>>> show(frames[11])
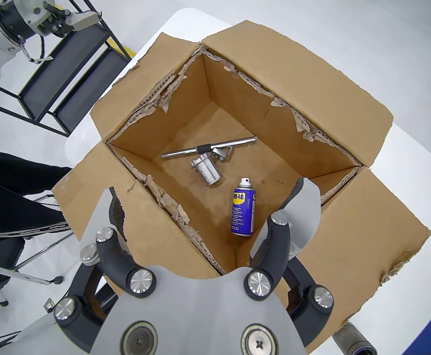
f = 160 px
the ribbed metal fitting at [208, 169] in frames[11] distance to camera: 34.4 centimeters.
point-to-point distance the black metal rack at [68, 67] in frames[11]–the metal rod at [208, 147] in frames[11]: 115.4 centimeters.
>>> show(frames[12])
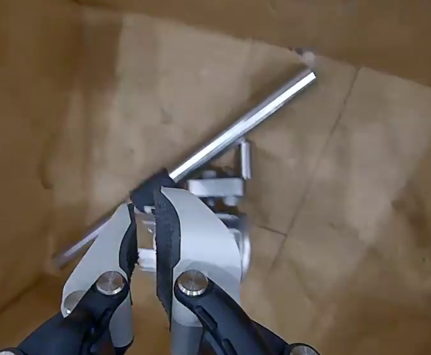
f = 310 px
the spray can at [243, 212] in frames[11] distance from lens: 31.3 centimeters.
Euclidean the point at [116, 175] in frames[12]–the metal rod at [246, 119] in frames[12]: 10.1 centimeters.
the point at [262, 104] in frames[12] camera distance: 19.1 centimeters.
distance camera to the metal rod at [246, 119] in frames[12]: 19.3 centimeters.
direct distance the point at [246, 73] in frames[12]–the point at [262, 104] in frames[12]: 2.5 centimeters.
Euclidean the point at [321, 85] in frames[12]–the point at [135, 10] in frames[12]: 12.1 centimeters.
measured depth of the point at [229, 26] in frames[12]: 18.1 centimeters.
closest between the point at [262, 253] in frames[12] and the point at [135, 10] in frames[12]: The point at [135, 10] in frames[12].
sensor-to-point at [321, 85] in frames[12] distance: 19.6 centimeters.
